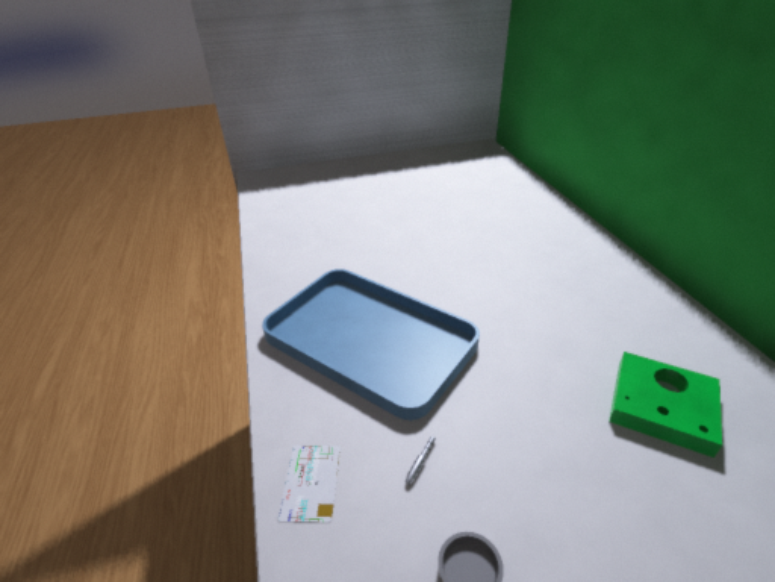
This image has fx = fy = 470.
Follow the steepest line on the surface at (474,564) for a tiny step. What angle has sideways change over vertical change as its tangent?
About 90 degrees
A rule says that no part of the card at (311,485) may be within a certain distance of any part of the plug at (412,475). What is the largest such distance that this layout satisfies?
About 0.073m
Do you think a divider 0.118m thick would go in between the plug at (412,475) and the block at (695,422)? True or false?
True
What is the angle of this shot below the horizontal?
About 38 degrees
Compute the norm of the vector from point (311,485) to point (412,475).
About 0.107m
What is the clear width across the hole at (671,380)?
About 0.037m
